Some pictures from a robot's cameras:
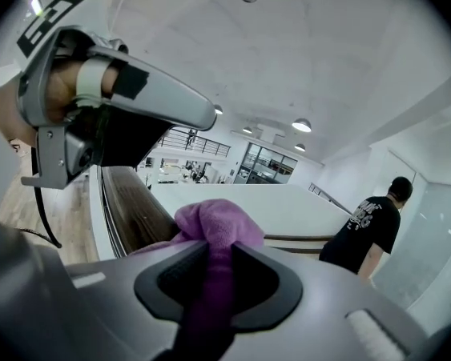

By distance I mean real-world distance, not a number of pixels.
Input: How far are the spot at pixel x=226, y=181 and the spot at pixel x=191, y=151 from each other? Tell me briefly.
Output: I get 3.62 meters.
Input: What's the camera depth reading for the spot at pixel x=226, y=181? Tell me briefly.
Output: 8.54 meters or so.
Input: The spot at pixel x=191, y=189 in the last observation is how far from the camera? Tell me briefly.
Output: That's 2.31 meters.
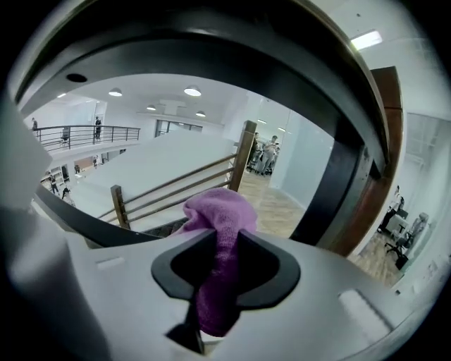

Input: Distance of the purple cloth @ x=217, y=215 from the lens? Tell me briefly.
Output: The depth is 0.10 meters.
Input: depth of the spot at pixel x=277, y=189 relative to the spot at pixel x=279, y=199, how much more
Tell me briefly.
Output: I'd say 0.68 meters.
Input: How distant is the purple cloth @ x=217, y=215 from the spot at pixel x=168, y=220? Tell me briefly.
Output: I'd say 1.99 meters.
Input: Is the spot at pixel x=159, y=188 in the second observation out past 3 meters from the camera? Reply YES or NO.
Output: NO
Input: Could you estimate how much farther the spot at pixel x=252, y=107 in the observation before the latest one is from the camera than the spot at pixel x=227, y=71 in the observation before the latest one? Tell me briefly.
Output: Roughly 1.96 meters.
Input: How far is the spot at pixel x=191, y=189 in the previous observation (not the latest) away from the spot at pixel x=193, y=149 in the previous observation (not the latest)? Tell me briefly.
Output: They're about 4.41 meters apart.
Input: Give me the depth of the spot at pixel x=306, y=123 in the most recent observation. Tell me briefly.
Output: 2.27 meters.
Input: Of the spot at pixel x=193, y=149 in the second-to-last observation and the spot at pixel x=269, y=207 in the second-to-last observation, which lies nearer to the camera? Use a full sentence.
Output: The spot at pixel x=269, y=207 in the second-to-last observation is closer.
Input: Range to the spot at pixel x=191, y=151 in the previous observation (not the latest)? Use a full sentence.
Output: The spot at pixel x=191, y=151 in the previous observation (not the latest) sits about 5.82 meters away.
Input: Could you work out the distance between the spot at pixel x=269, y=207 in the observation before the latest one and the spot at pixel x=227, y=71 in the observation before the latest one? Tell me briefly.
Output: Approximately 4.41 meters.
